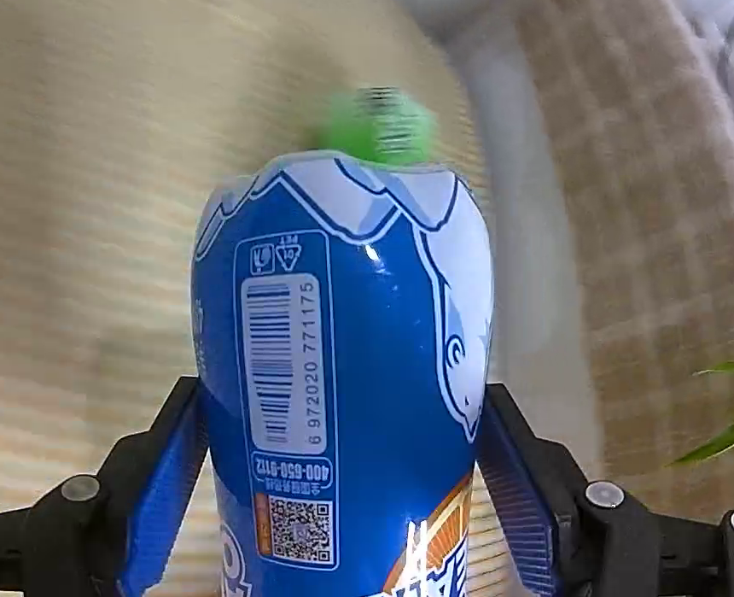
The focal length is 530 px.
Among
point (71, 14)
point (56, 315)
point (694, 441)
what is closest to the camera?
point (56, 315)

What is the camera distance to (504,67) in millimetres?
422

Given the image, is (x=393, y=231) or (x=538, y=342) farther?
(x=538, y=342)

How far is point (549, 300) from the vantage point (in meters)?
0.365

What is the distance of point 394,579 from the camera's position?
0.088 meters

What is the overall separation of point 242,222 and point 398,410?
4.2 cm

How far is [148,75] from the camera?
230 millimetres

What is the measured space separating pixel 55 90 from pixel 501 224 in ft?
1.077

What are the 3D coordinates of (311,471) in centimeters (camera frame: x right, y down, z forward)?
(-0.9, 3.0, 8.8)

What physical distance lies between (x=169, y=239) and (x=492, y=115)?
12.39 inches

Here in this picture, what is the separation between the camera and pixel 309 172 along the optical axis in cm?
9.0

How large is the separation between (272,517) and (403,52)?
0.375m

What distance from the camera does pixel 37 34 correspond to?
0.192 meters

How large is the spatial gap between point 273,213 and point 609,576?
0.078 m

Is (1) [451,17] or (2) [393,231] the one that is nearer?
(2) [393,231]

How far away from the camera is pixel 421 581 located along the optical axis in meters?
0.090

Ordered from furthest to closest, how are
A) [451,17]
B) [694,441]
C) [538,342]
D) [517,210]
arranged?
1. [451,17]
2. [517,210]
3. [538,342]
4. [694,441]

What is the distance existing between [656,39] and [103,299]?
38.4 cm

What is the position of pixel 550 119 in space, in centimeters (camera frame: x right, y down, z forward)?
(14.6, -13.6, 37.6)

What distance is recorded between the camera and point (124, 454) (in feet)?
0.273

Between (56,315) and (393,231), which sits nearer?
(393,231)

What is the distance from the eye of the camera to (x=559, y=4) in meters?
0.373

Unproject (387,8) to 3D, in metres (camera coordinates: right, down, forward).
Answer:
(0.020, -0.243, 0.395)
